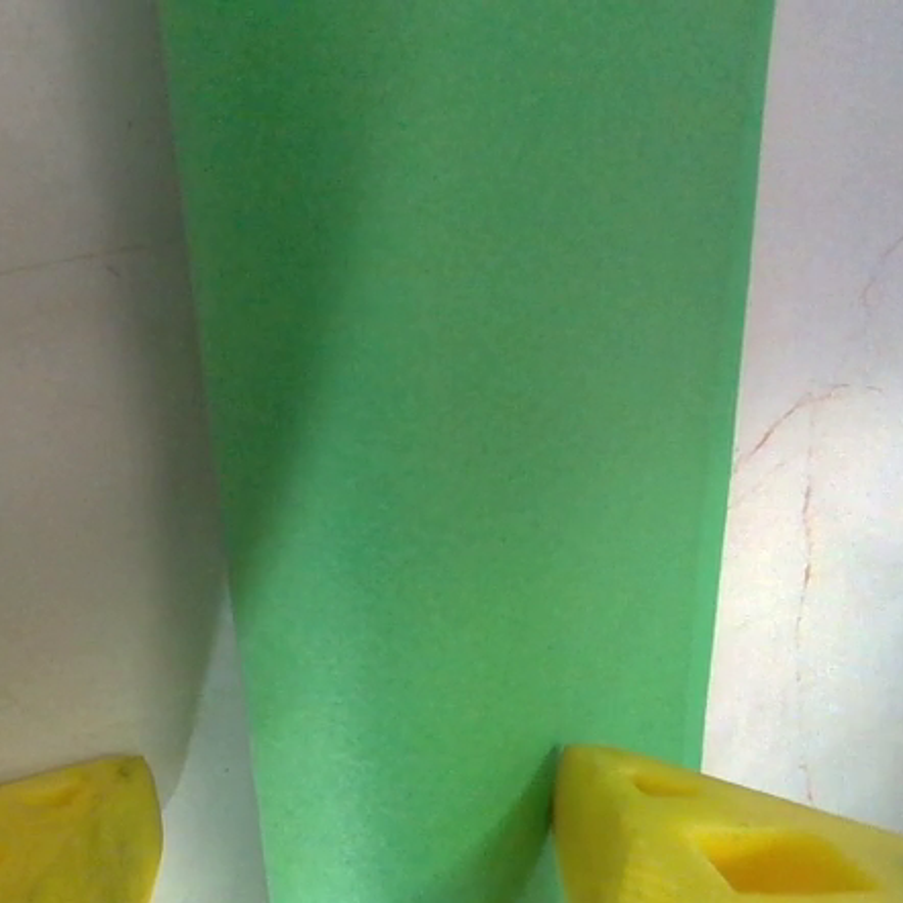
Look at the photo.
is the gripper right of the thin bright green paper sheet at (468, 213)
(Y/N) N.
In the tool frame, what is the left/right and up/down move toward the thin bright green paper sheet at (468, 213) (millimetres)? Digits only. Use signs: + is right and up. (11, 62)
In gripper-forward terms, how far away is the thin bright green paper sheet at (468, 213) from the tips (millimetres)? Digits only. 14
